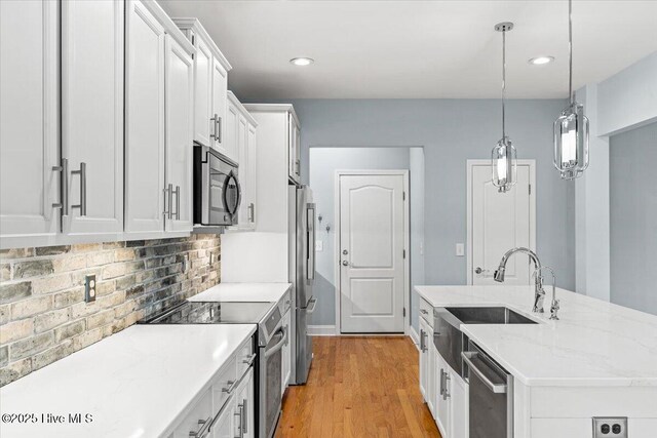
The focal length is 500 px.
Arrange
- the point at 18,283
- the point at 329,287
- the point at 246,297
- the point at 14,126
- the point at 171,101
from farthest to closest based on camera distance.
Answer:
the point at 329,287 > the point at 246,297 > the point at 171,101 > the point at 18,283 > the point at 14,126

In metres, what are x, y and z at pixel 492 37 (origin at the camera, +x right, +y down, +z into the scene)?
(1.09, -1.21, 3.37)

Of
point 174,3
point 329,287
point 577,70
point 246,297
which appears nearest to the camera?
point 174,3

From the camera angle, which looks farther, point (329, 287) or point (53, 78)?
point (329, 287)

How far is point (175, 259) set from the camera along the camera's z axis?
3070mm

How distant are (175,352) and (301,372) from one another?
242 centimetres

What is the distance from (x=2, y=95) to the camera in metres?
1.06

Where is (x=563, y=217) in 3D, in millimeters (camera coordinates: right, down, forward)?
(2352, -10, 5055)

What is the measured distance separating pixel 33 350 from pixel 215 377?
1.97 ft

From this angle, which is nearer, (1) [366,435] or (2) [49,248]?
(2) [49,248]

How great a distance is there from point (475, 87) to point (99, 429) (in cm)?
426

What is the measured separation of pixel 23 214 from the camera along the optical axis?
3.70 ft

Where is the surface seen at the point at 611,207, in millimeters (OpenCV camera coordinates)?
(2641, -105, 4707)

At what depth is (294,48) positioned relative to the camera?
3574 millimetres

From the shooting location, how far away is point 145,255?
2625 mm

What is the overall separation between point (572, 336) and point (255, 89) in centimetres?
349

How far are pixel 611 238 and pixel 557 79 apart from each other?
1587 millimetres

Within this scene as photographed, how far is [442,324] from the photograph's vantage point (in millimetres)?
2959

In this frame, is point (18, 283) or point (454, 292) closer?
point (18, 283)

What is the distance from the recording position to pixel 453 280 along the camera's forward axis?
5.05 meters

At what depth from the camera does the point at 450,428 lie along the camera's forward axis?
2.78 m

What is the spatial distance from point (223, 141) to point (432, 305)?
1656 mm

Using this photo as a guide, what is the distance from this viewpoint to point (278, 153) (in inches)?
165
